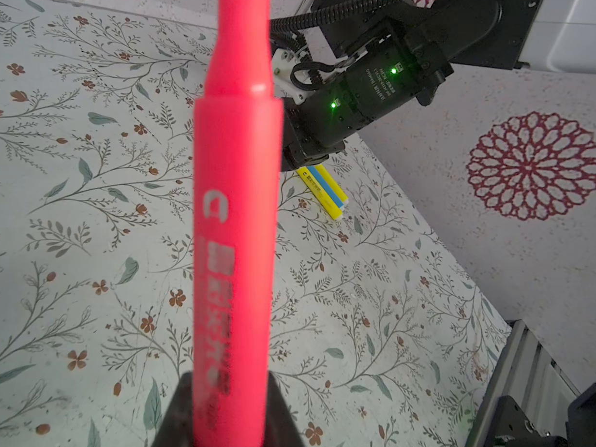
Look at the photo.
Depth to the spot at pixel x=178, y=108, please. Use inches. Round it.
About 17in
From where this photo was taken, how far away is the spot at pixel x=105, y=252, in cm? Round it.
About 27cm
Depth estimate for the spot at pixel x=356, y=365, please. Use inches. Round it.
About 15in
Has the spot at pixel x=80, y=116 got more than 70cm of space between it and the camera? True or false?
False
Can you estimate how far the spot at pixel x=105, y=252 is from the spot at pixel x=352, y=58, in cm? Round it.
About 29cm
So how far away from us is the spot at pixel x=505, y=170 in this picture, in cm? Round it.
About 66cm
